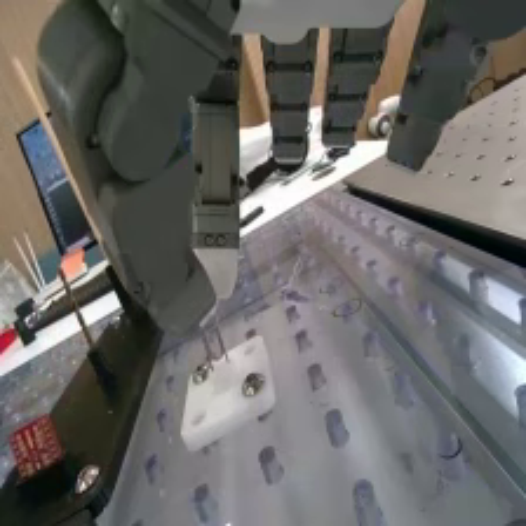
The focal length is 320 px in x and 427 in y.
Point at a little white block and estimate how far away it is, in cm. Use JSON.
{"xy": [231, 393], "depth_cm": 13.4}
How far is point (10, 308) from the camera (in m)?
1.012
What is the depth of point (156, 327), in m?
0.237
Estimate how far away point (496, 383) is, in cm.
9.4
